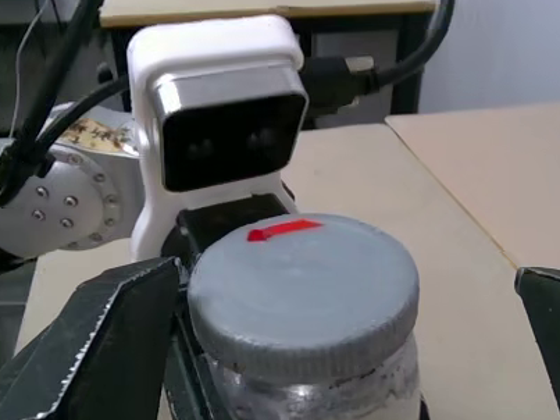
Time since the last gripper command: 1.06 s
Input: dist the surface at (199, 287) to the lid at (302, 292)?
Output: Approx. 2.0 centimeters
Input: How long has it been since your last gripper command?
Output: It has been 1.06 s since my last gripper command.
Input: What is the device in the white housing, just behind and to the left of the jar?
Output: A camera
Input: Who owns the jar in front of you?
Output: I can't tell who owns the jar from the photo.
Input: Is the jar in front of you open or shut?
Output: Shut
